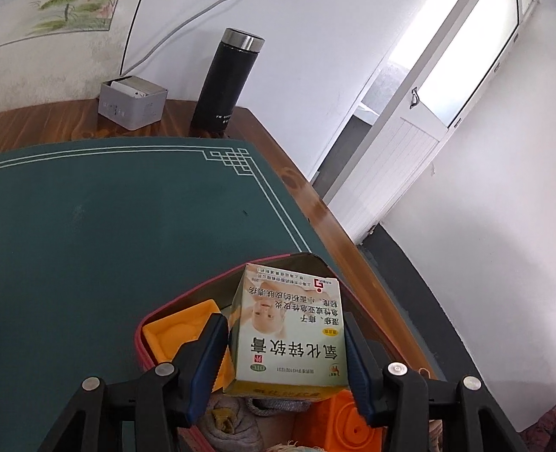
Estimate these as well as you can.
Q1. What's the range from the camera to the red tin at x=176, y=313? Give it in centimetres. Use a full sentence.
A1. The red tin at x=176, y=313 has a depth from the camera of 14.6 centimetres.

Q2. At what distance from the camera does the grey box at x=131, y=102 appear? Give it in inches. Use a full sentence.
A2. The grey box at x=131, y=102 lies at roughly 12.7 inches from the camera.

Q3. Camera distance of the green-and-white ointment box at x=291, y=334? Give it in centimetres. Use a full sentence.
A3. The z-distance from the camera to the green-and-white ointment box at x=291, y=334 is 9.4 centimetres.

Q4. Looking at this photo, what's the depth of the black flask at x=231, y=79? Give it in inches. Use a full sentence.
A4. From the lens, the black flask at x=231, y=79 is about 15.0 inches away.

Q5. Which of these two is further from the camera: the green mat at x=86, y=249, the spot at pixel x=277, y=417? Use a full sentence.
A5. For the green mat at x=86, y=249 versus the spot at pixel x=277, y=417, the deeper object is the green mat at x=86, y=249.

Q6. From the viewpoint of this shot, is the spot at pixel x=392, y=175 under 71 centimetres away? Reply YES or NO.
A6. NO

